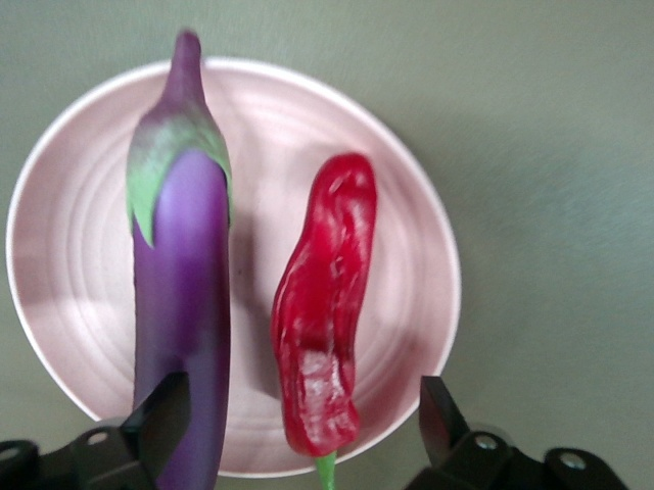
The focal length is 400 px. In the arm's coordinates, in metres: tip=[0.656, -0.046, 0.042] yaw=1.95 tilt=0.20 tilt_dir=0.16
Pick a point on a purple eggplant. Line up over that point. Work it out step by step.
Purple eggplant: pixel (179, 276)
Where the gripper would land: (306, 389)
Gap right in the image ≈ -0.041 m
Gap up in the image ≈ 0.059 m
Image right, in the arm's axes = (cos(yaw), sin(yaw)) = (cos(1.95), sin(1.95)) = (-0.370, 0.929)
Image up, in the arm's axes = (-sin(yaw), cos(yaw)) = (-0.929, -0.370)
Move = gap right × image right + gap up × image up = -0.041 × (-0.370, 0.929) + 0.059 × (-0.929, -0.370) = (-0.040, -0.060) m
Target = tip + move = (0.656, -0.046) + (-0.040, -0.060) = (0.616, -0.106) m
Distance to move = √((-0.040)² + (-0.060)²) = 0.072 m
Lined up before the move (within 0.02 m)? 0.072 ≥ 0.02, so no
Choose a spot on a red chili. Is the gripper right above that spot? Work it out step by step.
Red chili: pixel (327, 296)
Where the gripper would land: (306, 389)
Gap right in the image ≈ 0.009 m
Gap up in the image ≈ 0.043 m
Image right, in the arm's axes = (cos(yaw), sin(yaw)) = (cos(1.95), sin(1.95)) = (-0.370, 0.929)
Image up, in the arm's axes = (-sin(yaw), cos(yaw)) = (-0.929, -0.370)
Move = gap right × image right + gap up × image up = 0.009 × (-0.370, 0.929) + 0.043 × (-0.929, -0.370) = (-0.043, -0.008) m
Target = tip + move = (0.656, -0.046) + (-0.043, -0.008) = (0.613, -0.054) m
Distance to move = √((-0.043)² + (-0.008)²) = 0.044 m
Lined up (within 0.02 m)? 0.044 ≥ 0.02, so no
